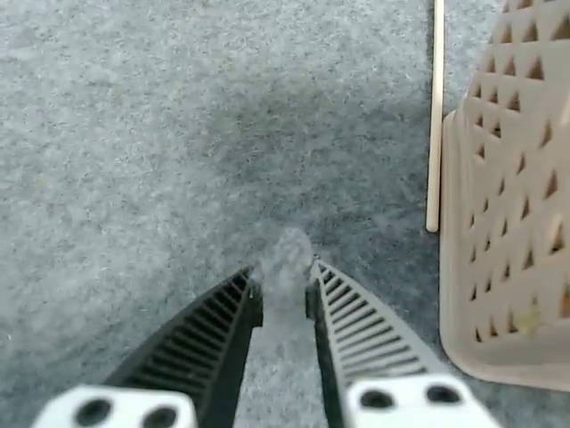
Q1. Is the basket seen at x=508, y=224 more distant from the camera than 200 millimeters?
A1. no

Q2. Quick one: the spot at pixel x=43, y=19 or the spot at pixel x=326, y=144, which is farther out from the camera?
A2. the spot at pixel x=43, y=19

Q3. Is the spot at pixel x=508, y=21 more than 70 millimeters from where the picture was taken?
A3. yes

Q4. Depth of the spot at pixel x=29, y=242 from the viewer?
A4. It's about 219 millimeters away.

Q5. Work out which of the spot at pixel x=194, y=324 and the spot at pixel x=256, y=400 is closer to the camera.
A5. Going with the spot at pixel x=194, y=324.

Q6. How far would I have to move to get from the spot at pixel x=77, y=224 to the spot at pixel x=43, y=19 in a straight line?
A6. Straight line: 176 millimeters.

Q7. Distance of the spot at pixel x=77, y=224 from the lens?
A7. The depth is 221 millimeters.

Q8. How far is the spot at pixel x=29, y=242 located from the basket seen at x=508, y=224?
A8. They're about 229 millimeters apart.

